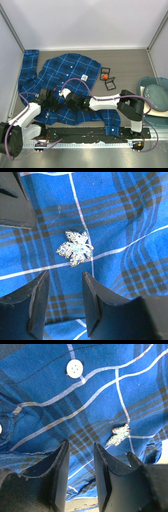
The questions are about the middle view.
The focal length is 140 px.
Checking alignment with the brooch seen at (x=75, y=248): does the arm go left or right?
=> right
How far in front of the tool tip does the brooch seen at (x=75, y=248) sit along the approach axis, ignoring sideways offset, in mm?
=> 29
